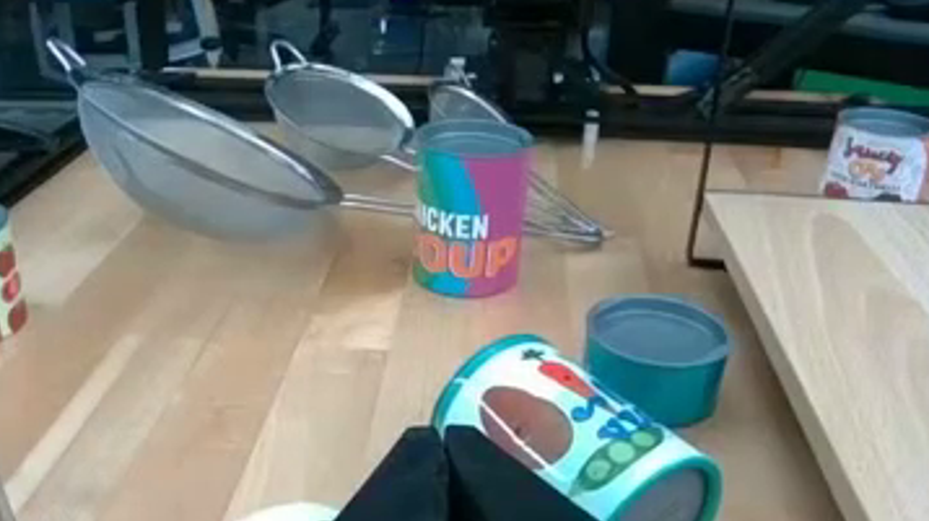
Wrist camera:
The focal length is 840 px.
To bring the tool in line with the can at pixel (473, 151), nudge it right.
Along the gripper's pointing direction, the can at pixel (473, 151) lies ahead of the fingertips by 36.0 centimeters.
